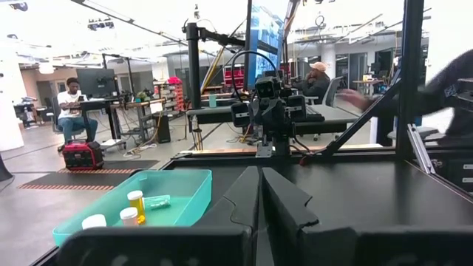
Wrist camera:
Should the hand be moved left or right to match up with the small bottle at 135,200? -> left
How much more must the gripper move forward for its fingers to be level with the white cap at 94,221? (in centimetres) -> approximately 21.4 centimetres
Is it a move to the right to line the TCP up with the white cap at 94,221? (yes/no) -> no
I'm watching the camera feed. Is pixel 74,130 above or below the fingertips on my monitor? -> above
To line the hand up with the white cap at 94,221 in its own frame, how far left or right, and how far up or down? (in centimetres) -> 24.3 centimetres left and 20.5 centimetres down
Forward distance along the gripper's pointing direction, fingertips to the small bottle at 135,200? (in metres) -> approximately 0.275 metres
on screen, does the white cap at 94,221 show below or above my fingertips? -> below
